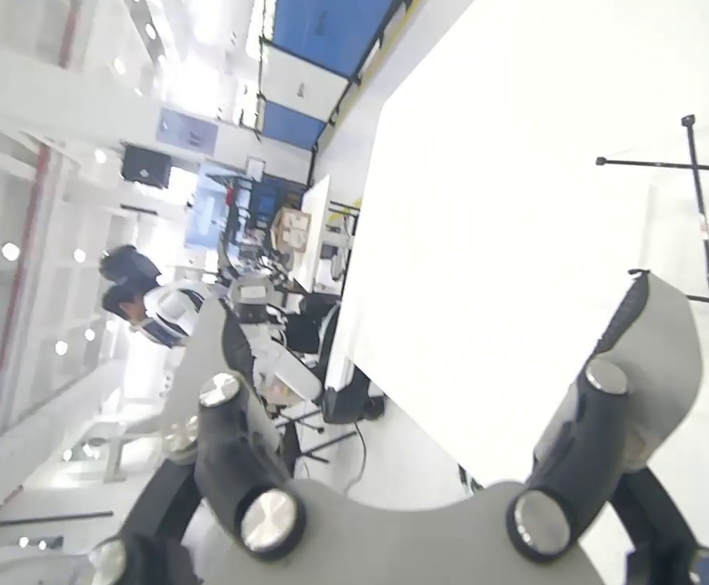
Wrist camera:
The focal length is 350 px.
Note to self: check how much farther the point at x=524, y=418 is from the camera than the point at x=684, y=365. -> about 0.206 m
Note to self: check how much farther the point at x=288, y=20 is from the camera than the table located at x=506, y=120. -> about 2.632 m
Note to self: check how much farther the point at x=607, y=89 is from the camera than the point at x=698, y=301. -> about 0.074 m
Note to self: check how much farther the point at x=229, y=345 is from the camera than the point at x=496, y=499. -> about 0.050 m
The table located at x=506, y=120 from the point at x=607, y=89, distance? -> about 0.132 m
